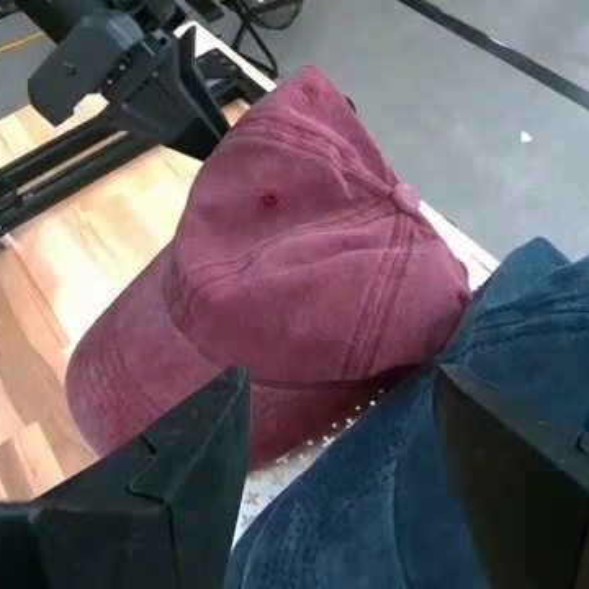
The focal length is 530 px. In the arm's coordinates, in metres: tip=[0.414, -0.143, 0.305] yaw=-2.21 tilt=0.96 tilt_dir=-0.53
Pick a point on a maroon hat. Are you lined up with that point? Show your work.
Maroon hat: at (301, 287)
Spot straight below the gripper: (373, 506)
Gap right in the picture ≈ -0.023 m
Gap up in the picture ≈ 0.085 m
Picture right, in the arm's axes = (cos(yaw), sin(yaw)) = (cos(-2.21), sin(-2.21)) = (-0.597, -0.803)
Picture up, in the arm's axes = (-sin(yaw), cos(yaw)) = (0.803, -0.597)
Move = gap right × picture right + gap up × picture up = -0.023 × (-0.597, -0.803) + 0.085 × (0.803, -0.597) = (0.082, -0.032) m
Target = tip + move = (0.414, -0.143) + (0.082, -0.032) = (0.496, -0.175) m
Length of the move = √(0.082² + (-0.032)²) = 0.088 m
Lined up (within 0.02 m)? 0.088 ≥ 0.02, so no
